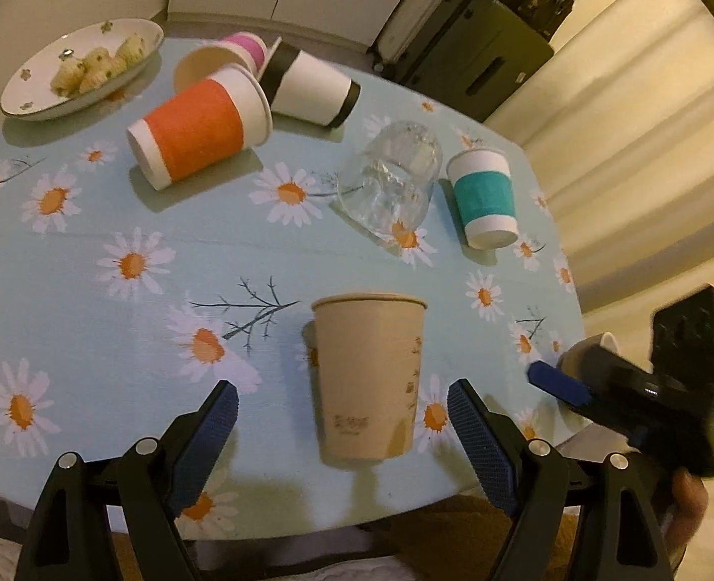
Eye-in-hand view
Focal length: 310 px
### what depth is the orange cup @ 198,130 at
Roughly 166 millimetres.

### Depth comparison between the black-banded white cup @ 311,89 and the pink cup @ 223,57: which is farther?
The black-banded white cup is farther.

### What distance is the tan paper cup @ 369,379 from the camera at?
Looks like 153 millimetres.

### the small bowl @ 590,351 further than 200 millimetres from cam
Yes

### Who's farther from the camera here, the spot at 264,125 or the teal cup @ 484,203?
I think the teal cup @ 484,203.

### Can you see whether the spot at 307,194 or the spot at 171,187 is farther from the camera?
Farther: the spot at 307,194

### Please tell me the depth of the spot at 184,300 as seen from the camera.
Roughly 178 millimetres from the viewpoint.

### Tell me the distance between the camera and the spot at 289,431.
179 millimetres or so.

